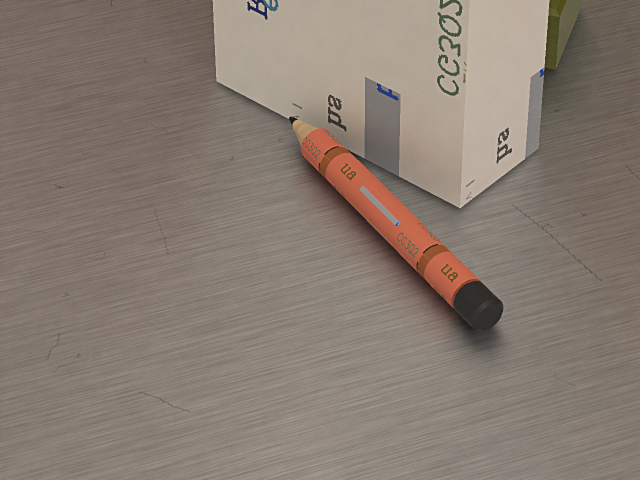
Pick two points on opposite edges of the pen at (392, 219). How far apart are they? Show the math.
Actual span: about 1.0 cm
Edges: (380, 232), (405, 207)
Apparent span = sqrt((405 - 380)^2 + (232 - 207)^2) = 35 px
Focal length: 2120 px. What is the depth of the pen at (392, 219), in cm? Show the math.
Depth = focal length * actual span / apparent span = 2120 * 1.0 / 35 = 60.6 cm
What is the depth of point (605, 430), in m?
0.540
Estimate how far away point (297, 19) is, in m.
0.616
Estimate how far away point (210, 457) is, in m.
0.534
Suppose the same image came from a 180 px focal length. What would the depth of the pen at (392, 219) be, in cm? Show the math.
Depth = focal length * actual span / apparent span = 180 * 1.0 / 35 = 5.1 cm
